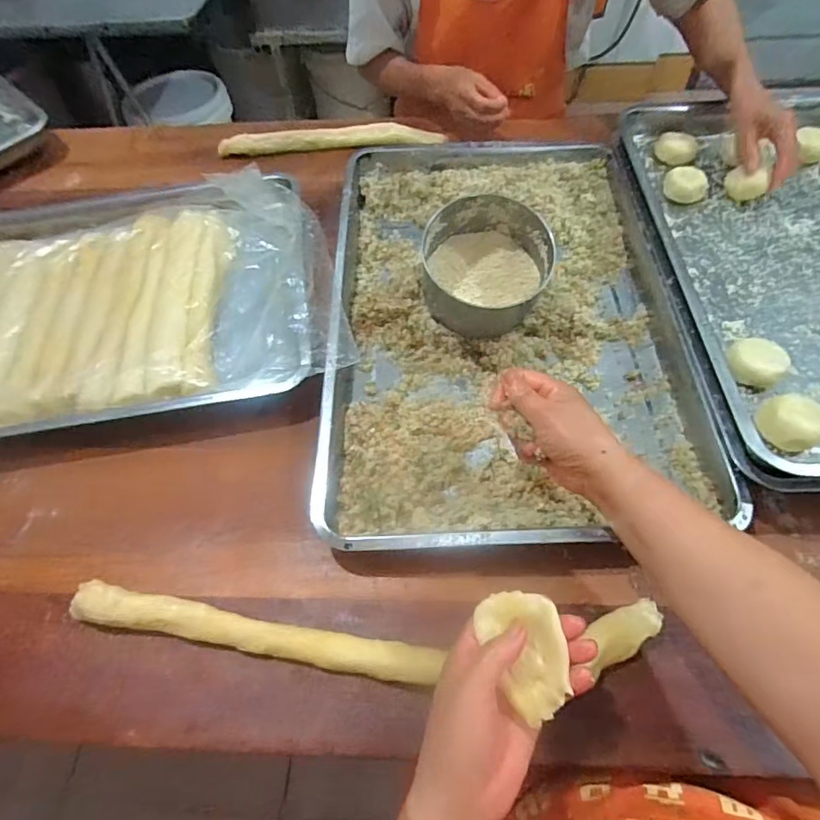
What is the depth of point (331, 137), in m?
0.843
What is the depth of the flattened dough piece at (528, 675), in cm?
36.1
